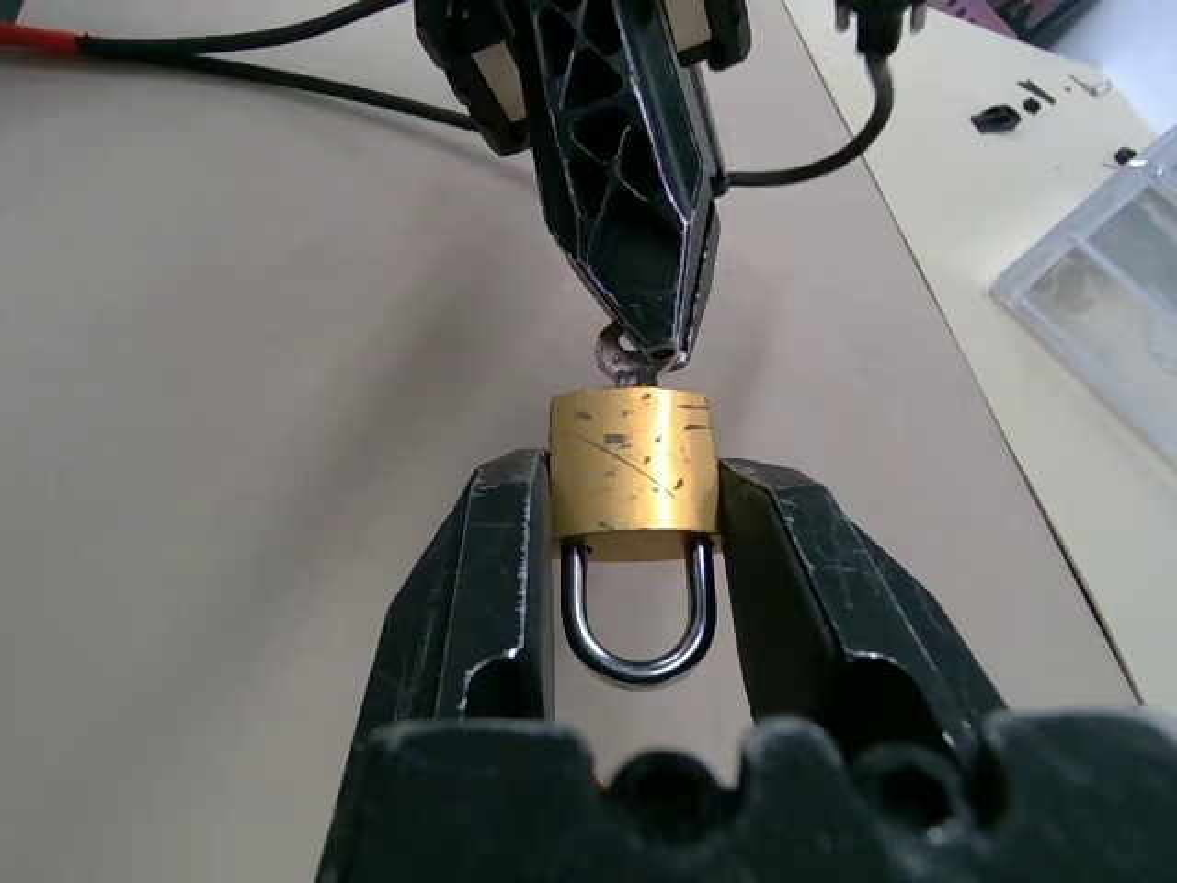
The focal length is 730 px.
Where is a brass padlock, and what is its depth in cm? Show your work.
Pixel: (635, 468)
Opposite edges: (634, 387), (634, 687)
Size in pixels = 687 - 387 = 300 px
Actual size ≈ 3.9 cm
Distance from the camera = focal length · actual size / size in pixels = 730 · 3.9 / 300 = 9.5 cm
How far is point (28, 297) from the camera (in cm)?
19.4
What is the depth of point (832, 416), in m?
0.273
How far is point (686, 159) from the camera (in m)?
0.116
